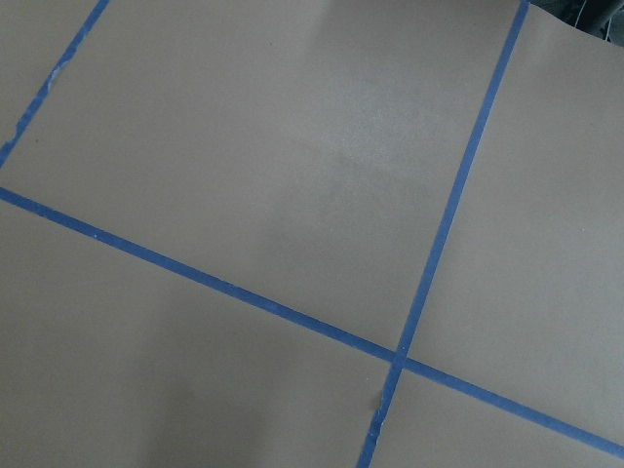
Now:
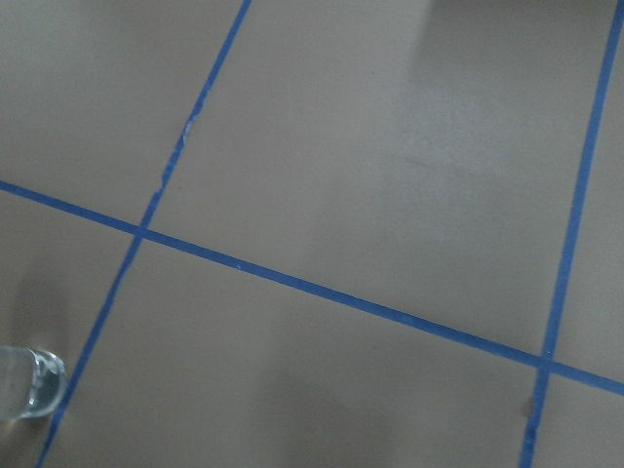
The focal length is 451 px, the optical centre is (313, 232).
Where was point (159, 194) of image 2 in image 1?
[11, 145]
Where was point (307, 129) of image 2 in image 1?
[192, 94]
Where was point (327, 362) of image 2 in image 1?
[182, 346]
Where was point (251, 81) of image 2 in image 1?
[135, 31]
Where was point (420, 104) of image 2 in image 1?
[315, 85]
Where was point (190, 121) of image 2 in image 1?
[59, 66]
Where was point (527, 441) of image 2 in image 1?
[373, 434]
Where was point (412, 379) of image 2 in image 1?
[269, 368]
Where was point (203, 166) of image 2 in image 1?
[68, 119]
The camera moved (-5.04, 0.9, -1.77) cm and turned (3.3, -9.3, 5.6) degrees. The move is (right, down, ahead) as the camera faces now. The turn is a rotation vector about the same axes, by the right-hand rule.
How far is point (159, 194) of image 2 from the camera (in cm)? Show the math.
In image 1: (11, 145)
Lens distortion: small
With the camera's turn undone = (11, 145) rotated by (-3.3, 9.3, -5.6) degrees = (104, 202)
Shift in x = 104 - 159 = -55 px
Pixels from centre = 104 - 313 = -209 px
Depth = (focal length * move right - pixels from centre * move ahead) / shift = (451 * (-5.04) - (-209) * (-1.77)) / (-55) = (-2273.04 - 369.93) / (-55) = -2642.97 / (-55) = 48.1 cm
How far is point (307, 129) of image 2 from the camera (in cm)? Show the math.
In image 1: (192, 94)
Lens distortion: small
With the camera's turn undone = (192, 94) rotated by (-3.3, 9.3, -5.6) degrees = (258, 134)
Shift in x = 258 - 307 = -49 px
Pixels from centre = 258 - 313 = -55 px
Depth = (focal length * move right - pixels from centre * move ahead) / shift = (451 * (-5.04) - (-55) * (-1.77)) / (-49) = (-2273.04 - 97.35) / (-49) = -2370.39 / (-49) = 48.4 cm
